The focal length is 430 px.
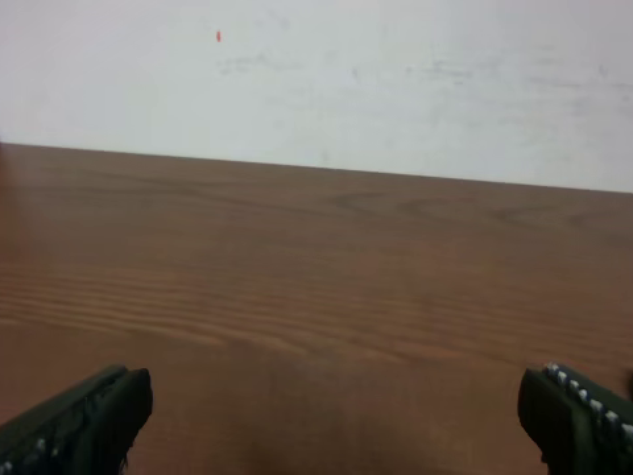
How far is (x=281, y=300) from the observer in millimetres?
373

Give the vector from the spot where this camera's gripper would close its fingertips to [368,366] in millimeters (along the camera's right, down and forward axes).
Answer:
(34, 61, 218)

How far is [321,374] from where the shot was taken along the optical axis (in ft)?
1.00

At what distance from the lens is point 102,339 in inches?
13.03

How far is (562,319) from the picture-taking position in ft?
1.17

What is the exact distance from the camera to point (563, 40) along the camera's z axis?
497mm

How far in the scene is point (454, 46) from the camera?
0.52 meters

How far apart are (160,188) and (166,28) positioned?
0.655 feet

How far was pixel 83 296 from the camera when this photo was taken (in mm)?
372

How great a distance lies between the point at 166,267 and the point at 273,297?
0.367 ft

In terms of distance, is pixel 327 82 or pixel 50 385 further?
pixel 327 82

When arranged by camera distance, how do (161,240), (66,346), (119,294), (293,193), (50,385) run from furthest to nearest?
(293,193) > (161,240) > (119,294) > (66,346) > (50,385)

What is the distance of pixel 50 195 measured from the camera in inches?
20.56

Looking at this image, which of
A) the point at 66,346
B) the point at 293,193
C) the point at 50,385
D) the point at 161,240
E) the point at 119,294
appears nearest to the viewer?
the point at 50,385

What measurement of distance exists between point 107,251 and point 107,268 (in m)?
0.03

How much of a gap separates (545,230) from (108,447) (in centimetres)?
50.8

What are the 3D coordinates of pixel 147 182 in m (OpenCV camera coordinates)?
(-0.217, -0.070, 0.561)

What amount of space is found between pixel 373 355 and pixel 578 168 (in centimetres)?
44.8

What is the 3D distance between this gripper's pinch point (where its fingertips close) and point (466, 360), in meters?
0.26

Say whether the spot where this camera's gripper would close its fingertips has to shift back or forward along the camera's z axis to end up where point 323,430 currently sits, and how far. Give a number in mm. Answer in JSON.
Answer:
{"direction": "forward", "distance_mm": 173}

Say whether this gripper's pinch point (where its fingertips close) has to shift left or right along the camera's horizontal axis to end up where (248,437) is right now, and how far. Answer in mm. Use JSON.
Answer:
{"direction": "left", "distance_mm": 46}

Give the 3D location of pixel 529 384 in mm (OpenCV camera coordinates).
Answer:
(50, 35, 98)

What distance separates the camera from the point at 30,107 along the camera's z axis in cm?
61.9

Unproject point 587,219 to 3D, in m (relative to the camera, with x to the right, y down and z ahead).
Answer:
(0.337, -0.022, 0.512)

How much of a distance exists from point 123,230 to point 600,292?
484 millimetres

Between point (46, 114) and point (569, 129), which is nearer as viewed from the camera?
point (569, 129)

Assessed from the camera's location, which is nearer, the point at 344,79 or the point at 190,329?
the point at 190,329
